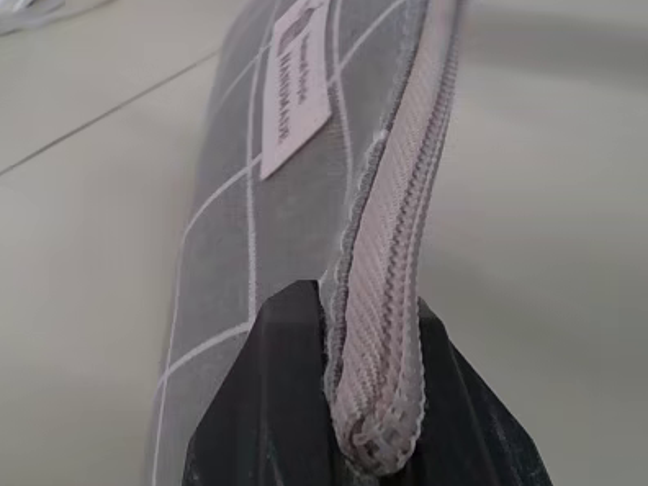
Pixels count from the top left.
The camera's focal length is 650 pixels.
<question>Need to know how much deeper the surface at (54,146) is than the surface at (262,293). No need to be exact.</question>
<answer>16 centimetres</answer>
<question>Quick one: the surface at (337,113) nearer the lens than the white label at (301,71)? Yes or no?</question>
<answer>yes</answer>
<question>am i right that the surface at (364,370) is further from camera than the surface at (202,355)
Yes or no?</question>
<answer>no</answer>
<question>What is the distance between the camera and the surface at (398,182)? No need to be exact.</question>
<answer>8 centimetres</answer>
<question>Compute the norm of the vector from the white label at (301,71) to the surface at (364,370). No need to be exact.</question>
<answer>9 centimetres</answer>
